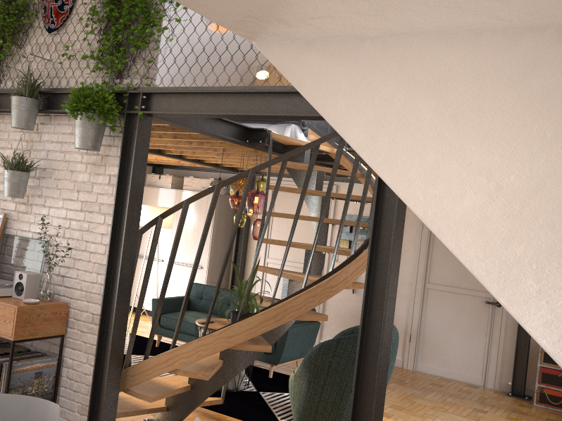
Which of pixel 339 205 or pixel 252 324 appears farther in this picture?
pixel 339 205

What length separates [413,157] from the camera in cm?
137

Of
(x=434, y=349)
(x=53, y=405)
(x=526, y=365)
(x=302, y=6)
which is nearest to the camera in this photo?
(x=302, y=6)

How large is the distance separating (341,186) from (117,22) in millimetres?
4857

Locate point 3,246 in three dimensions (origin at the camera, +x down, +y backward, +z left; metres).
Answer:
(0.28, -4.98, 2.21)

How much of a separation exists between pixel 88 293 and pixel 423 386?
14.3 ft

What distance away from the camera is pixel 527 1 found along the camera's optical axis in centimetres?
112

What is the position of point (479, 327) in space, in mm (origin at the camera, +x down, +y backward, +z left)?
(1432, -7668, -2437)

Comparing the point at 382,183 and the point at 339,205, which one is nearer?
the point at 382,183

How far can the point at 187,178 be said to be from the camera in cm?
951

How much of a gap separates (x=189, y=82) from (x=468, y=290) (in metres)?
4.75

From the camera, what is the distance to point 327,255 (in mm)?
8773

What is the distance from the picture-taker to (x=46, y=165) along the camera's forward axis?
15.8 ft

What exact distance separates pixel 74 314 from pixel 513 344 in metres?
5.24

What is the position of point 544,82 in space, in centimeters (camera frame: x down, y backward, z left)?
(-26, -124, -53)

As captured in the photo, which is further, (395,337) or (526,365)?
(526,365)

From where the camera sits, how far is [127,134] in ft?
14.2

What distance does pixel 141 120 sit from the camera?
426cm

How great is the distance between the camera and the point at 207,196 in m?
9.24

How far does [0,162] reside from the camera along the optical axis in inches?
202

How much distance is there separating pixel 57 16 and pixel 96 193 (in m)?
1.45

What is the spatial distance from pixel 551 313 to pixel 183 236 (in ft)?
27.7

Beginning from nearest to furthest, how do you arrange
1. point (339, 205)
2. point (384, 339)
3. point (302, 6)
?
1. point (302, 6)
2. point (384, 339)
3. point (339, 205)
